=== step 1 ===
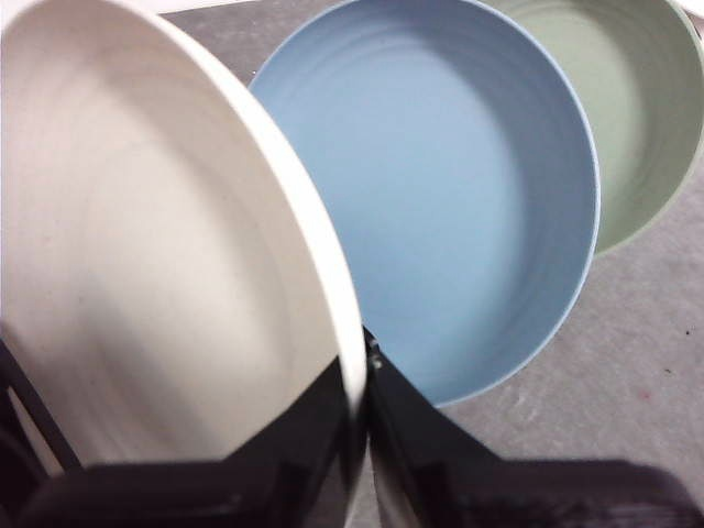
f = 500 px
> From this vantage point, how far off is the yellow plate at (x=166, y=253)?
0.167 m
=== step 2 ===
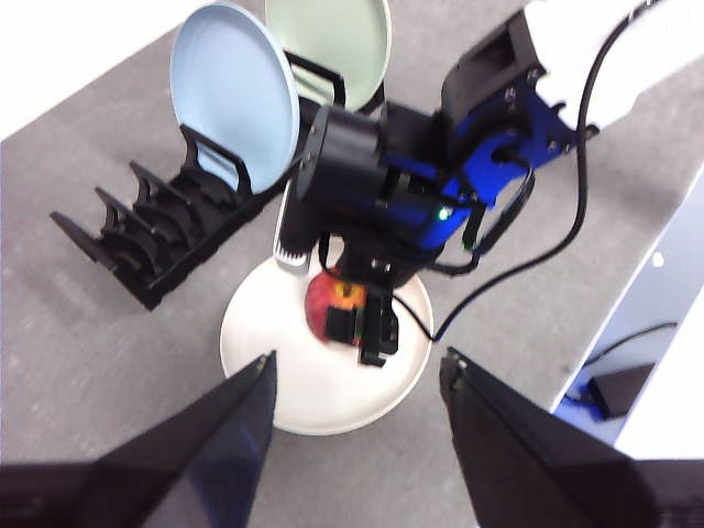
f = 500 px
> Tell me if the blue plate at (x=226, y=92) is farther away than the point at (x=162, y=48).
No
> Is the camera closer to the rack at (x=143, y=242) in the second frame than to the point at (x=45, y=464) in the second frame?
No
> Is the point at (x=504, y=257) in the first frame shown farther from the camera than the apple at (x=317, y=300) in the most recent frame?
No
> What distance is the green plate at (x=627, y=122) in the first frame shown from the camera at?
0.323 m
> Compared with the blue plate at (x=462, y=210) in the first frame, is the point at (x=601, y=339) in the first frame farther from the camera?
Yes
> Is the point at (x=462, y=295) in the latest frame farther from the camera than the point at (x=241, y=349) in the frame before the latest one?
Yes
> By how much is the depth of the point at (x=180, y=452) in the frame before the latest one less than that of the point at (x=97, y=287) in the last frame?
0.370 m
